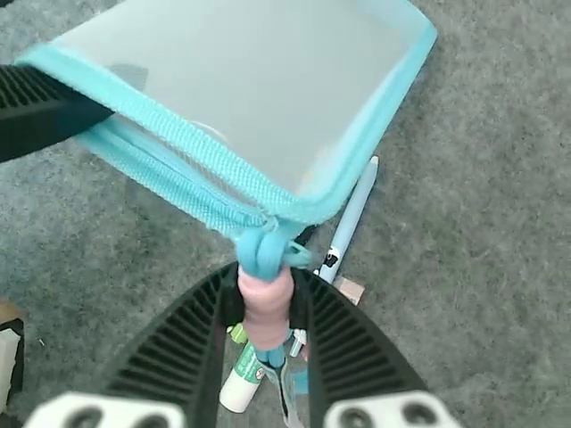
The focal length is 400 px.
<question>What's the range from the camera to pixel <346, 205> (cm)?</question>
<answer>About 27.6 cm.</answer>
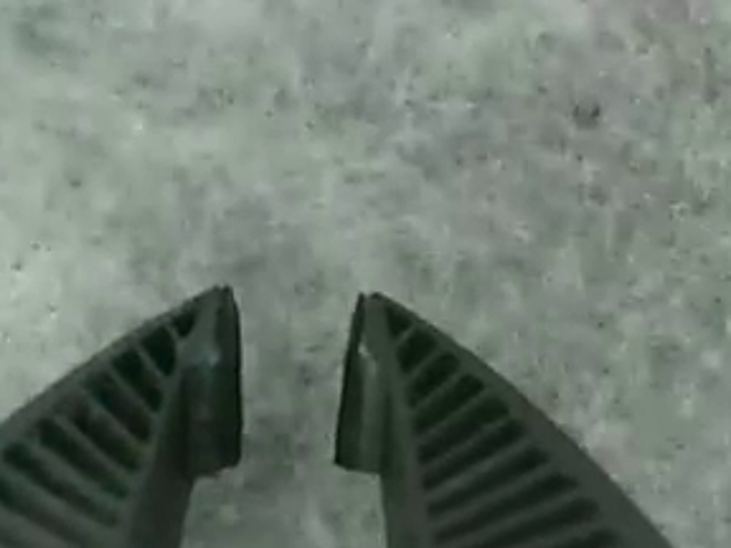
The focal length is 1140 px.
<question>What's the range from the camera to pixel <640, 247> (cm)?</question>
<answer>About 15.4 cm.</answer>
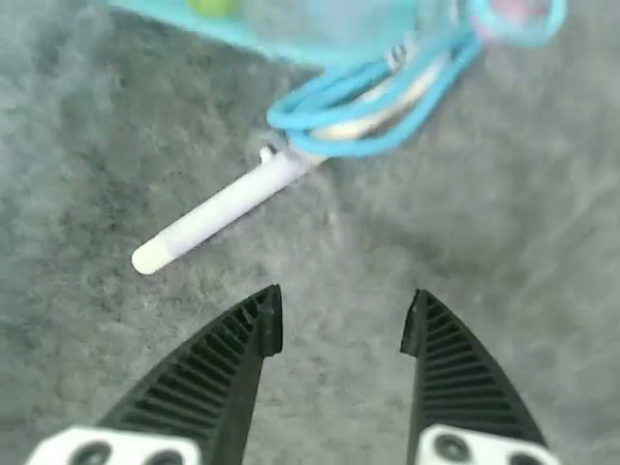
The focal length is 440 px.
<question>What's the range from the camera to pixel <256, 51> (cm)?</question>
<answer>About 16.4 cm.</answer>
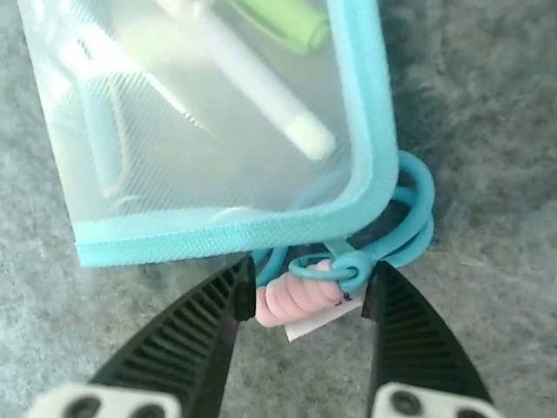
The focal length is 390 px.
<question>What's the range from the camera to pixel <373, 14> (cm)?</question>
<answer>About 10.7 cm.</answer>
